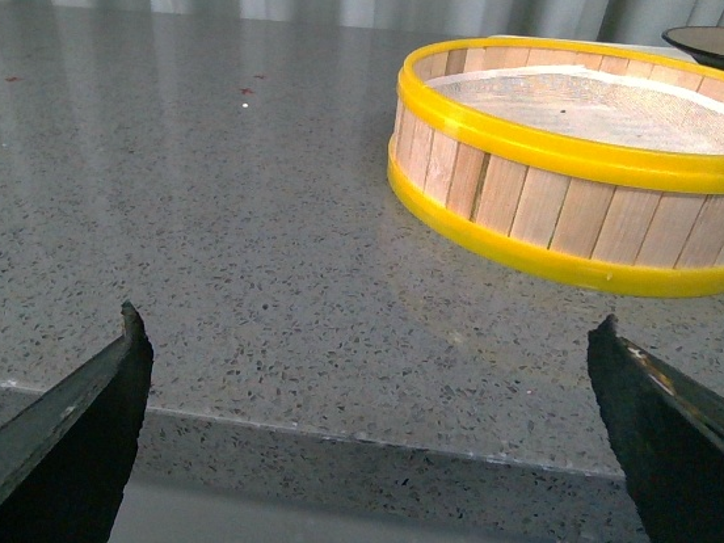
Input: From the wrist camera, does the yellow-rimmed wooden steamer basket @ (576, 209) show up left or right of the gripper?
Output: Right
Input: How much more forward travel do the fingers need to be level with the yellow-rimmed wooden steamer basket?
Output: Approx. 12.1cm
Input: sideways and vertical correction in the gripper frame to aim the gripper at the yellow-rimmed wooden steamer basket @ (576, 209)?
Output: 10.2cm to the right, 3.2cm down
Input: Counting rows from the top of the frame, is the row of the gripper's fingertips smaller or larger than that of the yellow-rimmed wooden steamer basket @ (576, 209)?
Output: Larger
